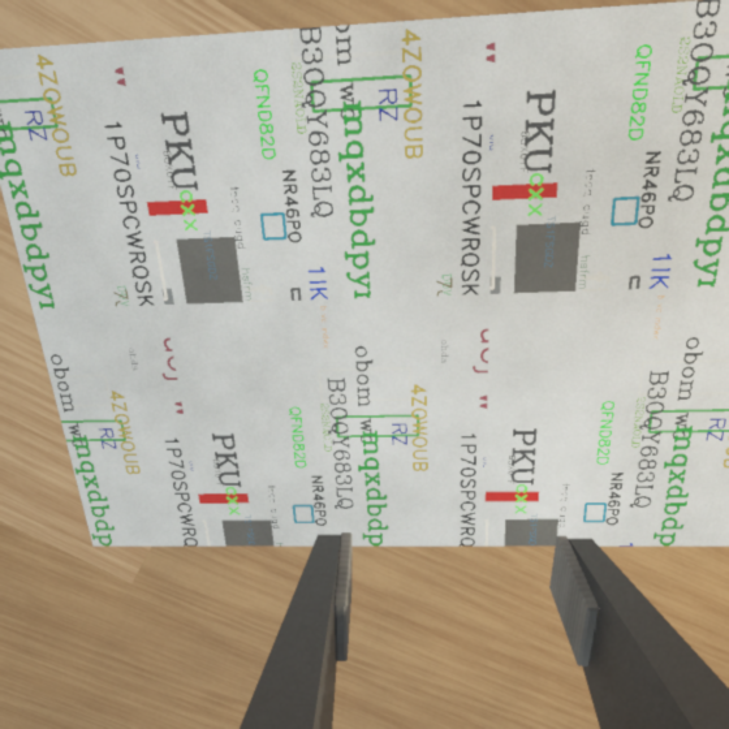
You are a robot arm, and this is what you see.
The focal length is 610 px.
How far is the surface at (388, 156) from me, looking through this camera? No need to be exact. around 22 centimetres
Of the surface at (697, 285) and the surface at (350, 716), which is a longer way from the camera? the surface at (350, 716)
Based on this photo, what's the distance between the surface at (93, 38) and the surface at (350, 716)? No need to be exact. around 33 centimetres
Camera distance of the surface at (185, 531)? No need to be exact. around 28 centimetres
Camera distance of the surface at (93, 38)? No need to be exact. around 21 centimetres
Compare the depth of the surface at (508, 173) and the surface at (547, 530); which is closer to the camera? the surface at (508, 173)
